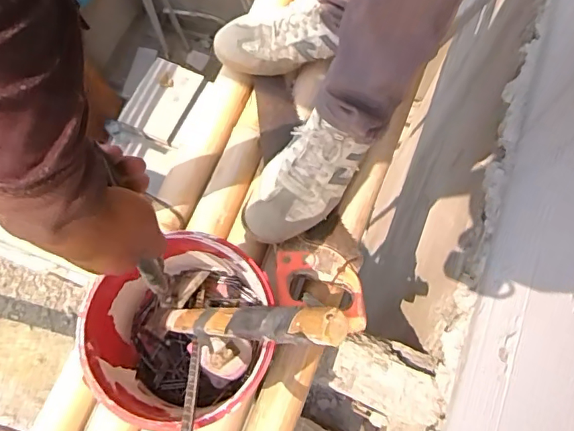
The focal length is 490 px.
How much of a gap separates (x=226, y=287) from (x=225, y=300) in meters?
0.017

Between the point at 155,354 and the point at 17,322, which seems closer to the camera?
the point at 155,354

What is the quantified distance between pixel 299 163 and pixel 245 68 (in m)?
0.190

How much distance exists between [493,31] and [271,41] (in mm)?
872

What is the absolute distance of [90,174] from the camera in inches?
11.30

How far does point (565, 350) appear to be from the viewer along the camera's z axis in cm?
43.3

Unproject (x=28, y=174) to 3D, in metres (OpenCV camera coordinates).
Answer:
(-0.127, -0.020, 0.248)

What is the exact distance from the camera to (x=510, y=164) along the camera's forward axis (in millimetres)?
790

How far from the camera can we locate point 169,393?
0.619 m

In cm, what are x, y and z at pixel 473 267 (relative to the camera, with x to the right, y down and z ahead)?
(30.1, 8.4, 78.8)

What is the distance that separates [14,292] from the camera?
4.314 feet

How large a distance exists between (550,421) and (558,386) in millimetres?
31

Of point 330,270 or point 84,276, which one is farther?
point 84,276

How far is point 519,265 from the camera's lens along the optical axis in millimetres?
613

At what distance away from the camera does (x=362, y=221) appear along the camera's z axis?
71.7cm

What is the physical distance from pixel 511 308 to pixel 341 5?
0.453 metres

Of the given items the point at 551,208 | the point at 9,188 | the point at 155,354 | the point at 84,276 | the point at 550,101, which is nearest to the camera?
the point at 9,188

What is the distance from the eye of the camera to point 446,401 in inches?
28.27

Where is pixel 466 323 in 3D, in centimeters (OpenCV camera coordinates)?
(26.7, 16.1, 73.0)

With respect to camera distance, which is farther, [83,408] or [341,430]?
[341,430]

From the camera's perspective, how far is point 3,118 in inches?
8.95

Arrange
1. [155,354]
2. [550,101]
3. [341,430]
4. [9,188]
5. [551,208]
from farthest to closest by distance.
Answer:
[341,430] → [550,101] → [155,354] → [551,208] → [9,188]

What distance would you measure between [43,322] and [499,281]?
1.122 meters
